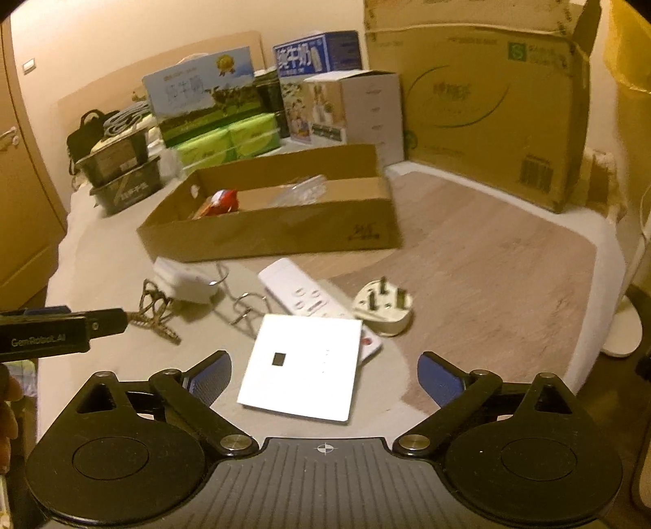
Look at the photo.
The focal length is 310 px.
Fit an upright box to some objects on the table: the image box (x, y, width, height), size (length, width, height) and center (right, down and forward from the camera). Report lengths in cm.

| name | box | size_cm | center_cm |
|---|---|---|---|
| white power adapter | [352, 277, 61, 60] | [5.1, 4.5, 3.0] | [5.0, 3.6, 26.3] |

